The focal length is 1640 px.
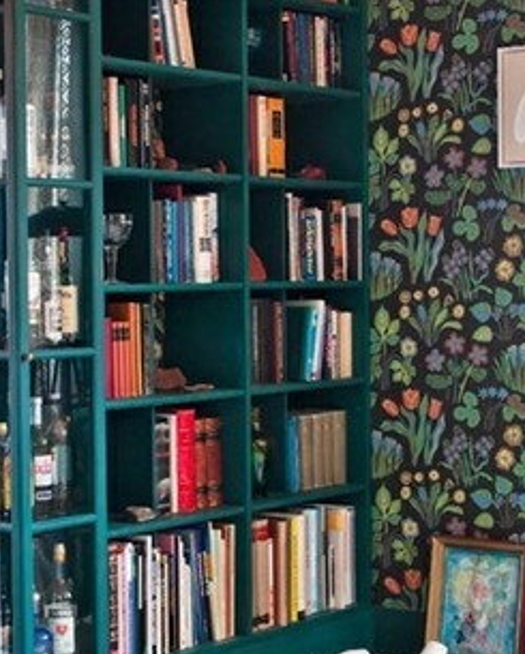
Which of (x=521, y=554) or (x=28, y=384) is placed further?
(x=521, y=554)

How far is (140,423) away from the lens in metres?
4.94

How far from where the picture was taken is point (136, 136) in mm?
4867

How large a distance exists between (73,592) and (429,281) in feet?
5.64

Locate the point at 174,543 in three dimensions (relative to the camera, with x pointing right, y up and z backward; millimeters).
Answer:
(-267, -655, -4970)

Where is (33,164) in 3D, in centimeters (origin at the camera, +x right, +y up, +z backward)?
(-63, 45, -448)

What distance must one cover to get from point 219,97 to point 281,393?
1.00 metres

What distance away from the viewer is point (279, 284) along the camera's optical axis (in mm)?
5337

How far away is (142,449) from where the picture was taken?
16.2 feet

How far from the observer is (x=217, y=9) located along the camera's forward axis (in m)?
5.20

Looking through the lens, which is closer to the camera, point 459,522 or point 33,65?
point 33,65

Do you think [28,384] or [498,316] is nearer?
[28,384]

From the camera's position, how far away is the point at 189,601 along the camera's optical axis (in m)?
5.02

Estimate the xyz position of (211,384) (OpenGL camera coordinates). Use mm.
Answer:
(-164, -183, -5199)

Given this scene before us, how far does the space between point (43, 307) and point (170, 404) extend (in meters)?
0.66

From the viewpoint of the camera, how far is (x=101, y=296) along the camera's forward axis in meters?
4.65

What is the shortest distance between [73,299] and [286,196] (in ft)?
3.64

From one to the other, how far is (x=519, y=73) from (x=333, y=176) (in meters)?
0.77

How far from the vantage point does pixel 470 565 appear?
5463 mm

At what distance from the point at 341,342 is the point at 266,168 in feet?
2.34

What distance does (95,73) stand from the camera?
463 centimetres
